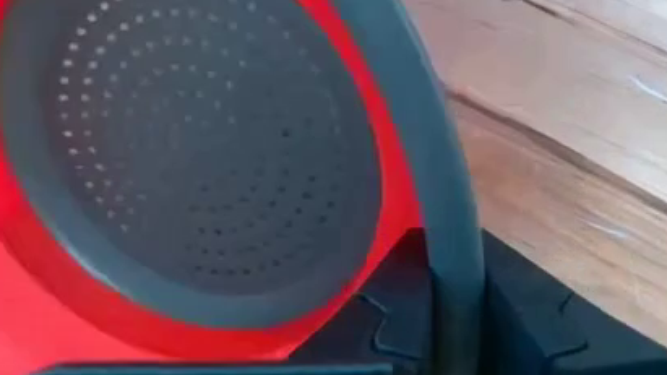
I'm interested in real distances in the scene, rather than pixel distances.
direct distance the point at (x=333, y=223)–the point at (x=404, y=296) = 2.7 inches
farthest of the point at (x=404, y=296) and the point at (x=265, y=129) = the point at (x=265, y=129)
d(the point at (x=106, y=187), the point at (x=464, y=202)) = 4.6 inches
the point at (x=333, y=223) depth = 5.5 inches
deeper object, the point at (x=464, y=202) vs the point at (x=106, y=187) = the point at (x=106, y=187)
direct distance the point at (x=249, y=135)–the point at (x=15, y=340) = 3.5 inches
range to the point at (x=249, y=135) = 5.6 inches
